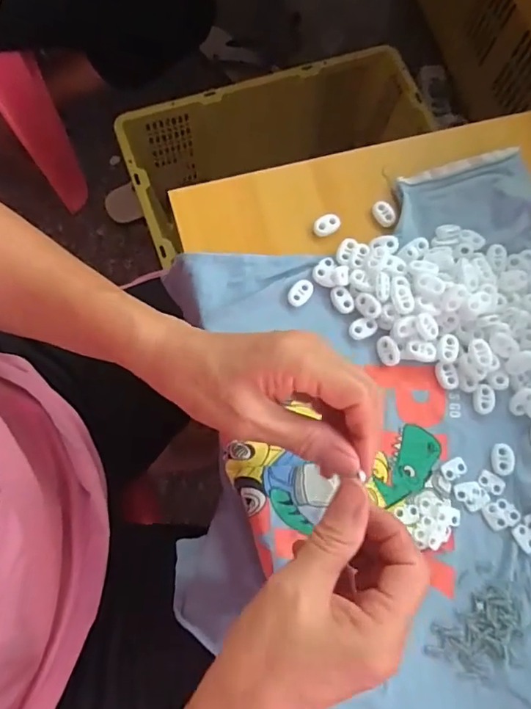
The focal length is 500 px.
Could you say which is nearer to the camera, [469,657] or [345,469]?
[345,469]

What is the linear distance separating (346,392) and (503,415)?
181 millimetres

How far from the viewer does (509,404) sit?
372mm

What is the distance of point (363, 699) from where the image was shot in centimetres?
32.3

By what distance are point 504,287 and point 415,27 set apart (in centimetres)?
114.7

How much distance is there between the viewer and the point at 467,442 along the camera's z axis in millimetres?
368

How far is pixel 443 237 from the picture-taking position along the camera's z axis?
39.8 cm

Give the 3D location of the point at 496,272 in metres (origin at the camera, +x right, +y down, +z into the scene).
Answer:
(0.179, -0.063, 0.387)

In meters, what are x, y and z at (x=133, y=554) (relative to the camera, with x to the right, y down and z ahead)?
(-0.131, 0.198, 0.496)

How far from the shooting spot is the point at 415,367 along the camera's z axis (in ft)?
1.249

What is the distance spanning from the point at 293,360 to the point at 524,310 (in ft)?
0.728

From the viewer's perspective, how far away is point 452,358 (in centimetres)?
37.2

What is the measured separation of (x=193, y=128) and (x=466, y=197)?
544 millimetres

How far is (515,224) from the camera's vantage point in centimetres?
40.6

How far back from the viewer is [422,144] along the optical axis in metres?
0.429

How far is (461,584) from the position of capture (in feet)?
1.129

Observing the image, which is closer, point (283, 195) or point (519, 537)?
point (519, 537)

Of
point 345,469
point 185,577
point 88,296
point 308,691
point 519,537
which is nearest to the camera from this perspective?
point 308,691

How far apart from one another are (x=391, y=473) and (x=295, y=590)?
0.150m

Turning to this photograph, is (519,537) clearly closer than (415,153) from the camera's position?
Yes

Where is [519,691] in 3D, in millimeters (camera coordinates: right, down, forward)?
(167, 220, 328)

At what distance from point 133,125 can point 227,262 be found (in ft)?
1.612

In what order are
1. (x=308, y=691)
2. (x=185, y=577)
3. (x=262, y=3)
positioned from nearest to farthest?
1. (x=308, y=691)
2. (x=185, y=577)
3. (x=262, y=3)
